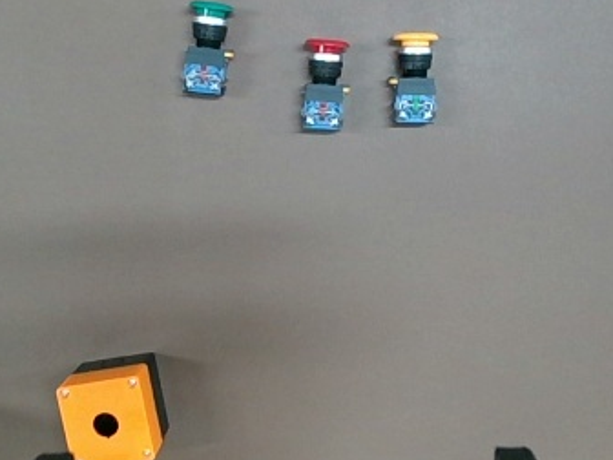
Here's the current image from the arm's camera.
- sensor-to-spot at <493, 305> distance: 25.7 inches
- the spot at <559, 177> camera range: 24.9 inches
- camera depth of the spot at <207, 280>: 25.8 inches
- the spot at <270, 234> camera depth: 25.4 inches
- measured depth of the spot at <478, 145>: 24.7 inches
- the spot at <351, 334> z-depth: 26.0 inches
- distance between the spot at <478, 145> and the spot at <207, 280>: 10.9 inches
